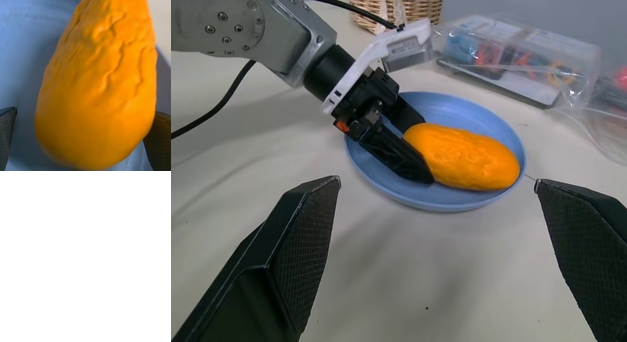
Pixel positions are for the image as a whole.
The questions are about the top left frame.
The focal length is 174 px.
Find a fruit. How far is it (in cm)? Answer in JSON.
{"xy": [99, 81], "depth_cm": 6.4}
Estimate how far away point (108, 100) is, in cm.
6.3
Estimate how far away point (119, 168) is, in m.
0.104
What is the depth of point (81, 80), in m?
0.065
